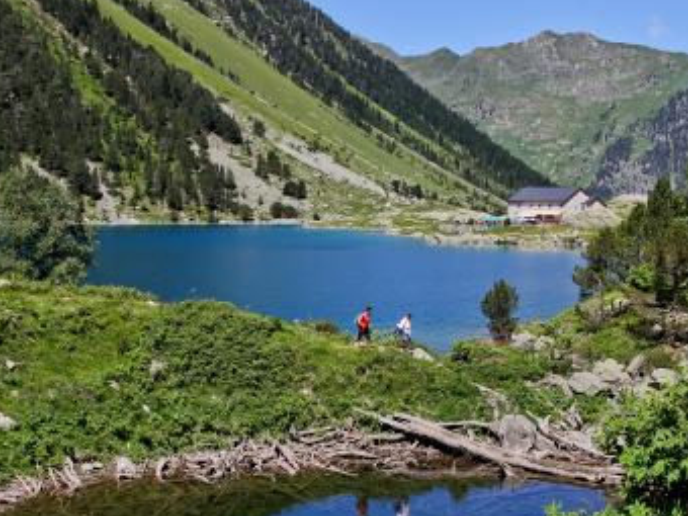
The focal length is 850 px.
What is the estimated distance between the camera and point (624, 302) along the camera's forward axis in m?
60.3

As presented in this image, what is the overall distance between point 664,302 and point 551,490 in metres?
29.1

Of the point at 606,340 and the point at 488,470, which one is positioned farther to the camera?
the point at 606,340

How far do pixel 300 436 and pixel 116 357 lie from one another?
29.9ft

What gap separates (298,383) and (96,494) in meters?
11.2

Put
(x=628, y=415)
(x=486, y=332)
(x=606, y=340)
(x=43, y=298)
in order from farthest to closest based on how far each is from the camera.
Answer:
(x=486, y=332)
(x=606, y=340)
(x=43, y=298)
(x=628, y=415)

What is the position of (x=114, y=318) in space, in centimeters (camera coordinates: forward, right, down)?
(3855, -1040, 276)

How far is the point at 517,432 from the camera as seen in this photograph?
3302cm

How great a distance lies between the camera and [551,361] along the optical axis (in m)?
43.4

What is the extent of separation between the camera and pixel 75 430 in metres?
30.0

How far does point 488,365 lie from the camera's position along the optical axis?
40419 mm

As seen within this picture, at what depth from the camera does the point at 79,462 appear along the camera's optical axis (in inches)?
1142

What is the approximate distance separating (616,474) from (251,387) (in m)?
14.9

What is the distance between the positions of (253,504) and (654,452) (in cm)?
1868

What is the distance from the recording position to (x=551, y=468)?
30789 millimetres

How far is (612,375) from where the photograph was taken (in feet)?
141

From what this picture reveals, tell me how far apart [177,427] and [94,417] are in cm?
300

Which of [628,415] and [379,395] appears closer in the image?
[628,415]

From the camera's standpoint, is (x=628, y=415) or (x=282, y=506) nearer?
(x=628, y=415)

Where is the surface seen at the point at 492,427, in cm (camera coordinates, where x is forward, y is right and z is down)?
(3359, 589, 673)

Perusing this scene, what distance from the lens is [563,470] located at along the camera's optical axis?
30538 mm

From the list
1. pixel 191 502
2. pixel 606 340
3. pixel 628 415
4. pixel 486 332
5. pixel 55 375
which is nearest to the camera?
pixel 628 415

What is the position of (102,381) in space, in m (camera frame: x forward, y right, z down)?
(33.12, -9.42, 4.81)
